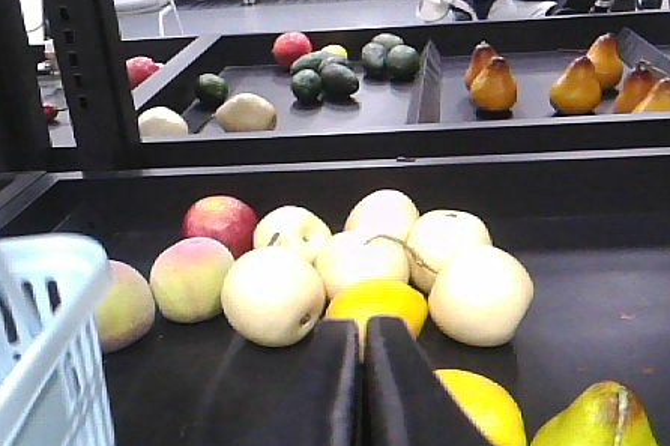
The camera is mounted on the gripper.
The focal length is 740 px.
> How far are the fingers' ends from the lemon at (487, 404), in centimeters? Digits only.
35.7
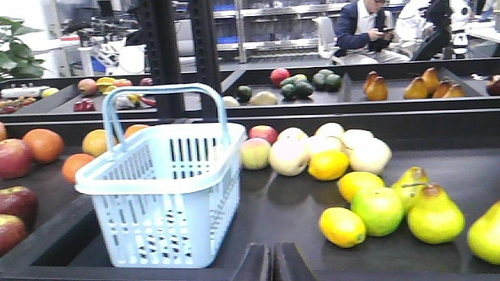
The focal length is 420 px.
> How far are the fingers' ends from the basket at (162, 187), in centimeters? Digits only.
41.8
